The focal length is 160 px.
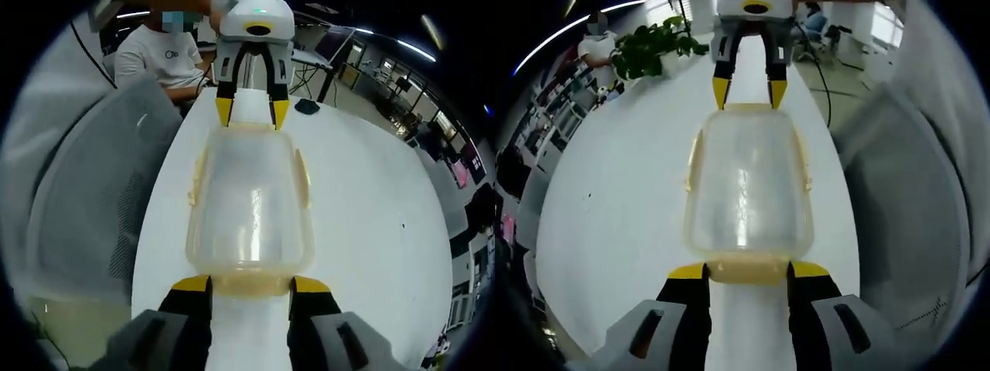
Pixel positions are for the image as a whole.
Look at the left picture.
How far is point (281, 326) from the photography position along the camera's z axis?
0.175m

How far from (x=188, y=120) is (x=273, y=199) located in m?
0.309

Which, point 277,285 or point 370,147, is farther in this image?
point 370,147

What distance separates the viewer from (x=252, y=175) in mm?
223

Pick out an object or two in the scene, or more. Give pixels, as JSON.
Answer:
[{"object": "mesh chair", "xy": [93, 208]}]

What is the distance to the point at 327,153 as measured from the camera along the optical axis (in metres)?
0.359

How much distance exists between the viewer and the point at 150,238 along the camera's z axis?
21.5 centimetres

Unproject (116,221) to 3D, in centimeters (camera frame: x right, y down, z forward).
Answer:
(-21.0, 3.8, 19.7)

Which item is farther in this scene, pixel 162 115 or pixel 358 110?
pixel 358 110

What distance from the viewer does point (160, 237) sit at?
22.0cm

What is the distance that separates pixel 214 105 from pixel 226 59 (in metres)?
0.285

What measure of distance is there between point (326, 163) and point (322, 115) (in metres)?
0.235

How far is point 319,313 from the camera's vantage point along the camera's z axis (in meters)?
0.058

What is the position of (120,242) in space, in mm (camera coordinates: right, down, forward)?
(-205, 73, 194)

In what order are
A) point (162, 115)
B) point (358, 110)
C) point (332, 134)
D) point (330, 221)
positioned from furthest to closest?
point (358, 110) → point (332, 134) → point (162, 115) → point (330, 221)

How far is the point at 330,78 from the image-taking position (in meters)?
0.588

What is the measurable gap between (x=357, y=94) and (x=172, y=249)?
16.019 feet

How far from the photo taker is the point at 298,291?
3.29 inches
